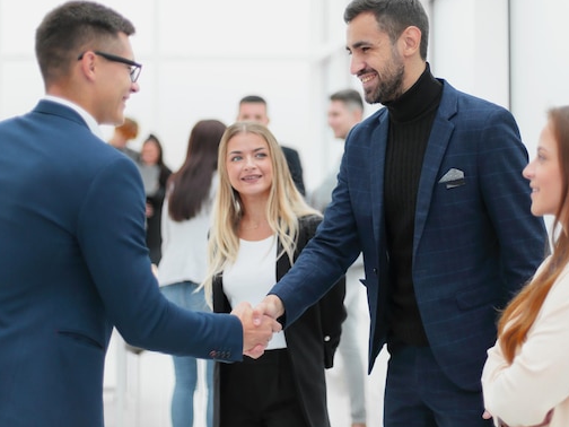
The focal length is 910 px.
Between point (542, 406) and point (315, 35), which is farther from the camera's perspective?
point (315, 35)

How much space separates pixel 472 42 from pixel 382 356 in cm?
274

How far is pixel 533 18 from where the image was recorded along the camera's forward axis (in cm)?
410

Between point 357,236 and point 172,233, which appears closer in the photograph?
point 357,236

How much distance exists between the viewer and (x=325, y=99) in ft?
36.5

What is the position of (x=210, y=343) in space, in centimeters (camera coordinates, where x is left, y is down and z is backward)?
(18, 31, -217)

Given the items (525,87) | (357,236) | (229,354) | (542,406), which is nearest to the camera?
(542,406)

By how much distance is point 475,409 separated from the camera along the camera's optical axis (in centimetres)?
222

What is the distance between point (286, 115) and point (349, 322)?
670 cm

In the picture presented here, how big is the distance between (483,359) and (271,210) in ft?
3.36

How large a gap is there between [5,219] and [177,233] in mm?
2700

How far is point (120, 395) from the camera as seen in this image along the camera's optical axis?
16.5 feet

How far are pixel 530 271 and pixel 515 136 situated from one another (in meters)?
0.34

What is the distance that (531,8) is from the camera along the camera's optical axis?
4.13 metres

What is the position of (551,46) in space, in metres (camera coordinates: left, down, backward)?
(-1.14, -0.71, -3.86)

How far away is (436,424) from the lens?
2.33m

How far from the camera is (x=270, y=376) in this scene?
2.78 meters

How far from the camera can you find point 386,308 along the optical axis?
2.38 m

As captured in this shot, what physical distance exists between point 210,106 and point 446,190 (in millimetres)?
9462

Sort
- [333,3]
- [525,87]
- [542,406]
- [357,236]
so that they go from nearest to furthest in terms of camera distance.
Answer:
1. [542,406]
2. [357,236]
3. [525,87]
4. [333,3]

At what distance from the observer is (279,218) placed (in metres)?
3.03

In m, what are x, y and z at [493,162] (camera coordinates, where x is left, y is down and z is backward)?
(-0.51, -0.12, -2.21)

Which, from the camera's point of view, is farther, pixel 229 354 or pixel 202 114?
pixel 202 114
